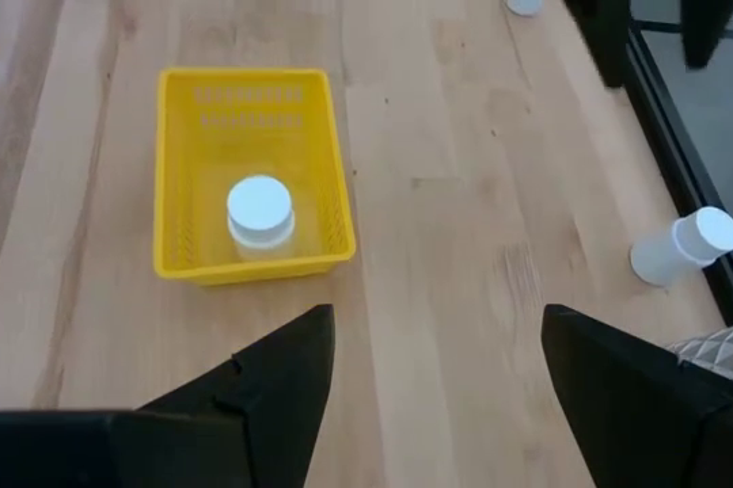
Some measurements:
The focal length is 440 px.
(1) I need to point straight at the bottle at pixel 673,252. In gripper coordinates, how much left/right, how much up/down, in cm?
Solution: right: 20 cm / down: 7 cm
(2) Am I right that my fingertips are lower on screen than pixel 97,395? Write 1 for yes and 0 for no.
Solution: 0
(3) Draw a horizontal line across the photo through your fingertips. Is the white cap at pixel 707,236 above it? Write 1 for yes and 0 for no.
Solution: 1
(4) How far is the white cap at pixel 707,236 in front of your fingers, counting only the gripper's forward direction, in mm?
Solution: 199 mm
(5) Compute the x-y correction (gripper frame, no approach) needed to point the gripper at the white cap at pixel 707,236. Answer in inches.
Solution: right: 8 in / down: 2 in
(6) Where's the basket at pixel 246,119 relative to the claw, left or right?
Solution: left
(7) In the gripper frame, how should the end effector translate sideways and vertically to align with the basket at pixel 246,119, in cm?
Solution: left: 12 cm / up: 3 cm
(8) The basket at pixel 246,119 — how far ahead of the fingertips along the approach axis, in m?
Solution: 0.25 m
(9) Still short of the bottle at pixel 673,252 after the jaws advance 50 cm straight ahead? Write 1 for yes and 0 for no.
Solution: 0
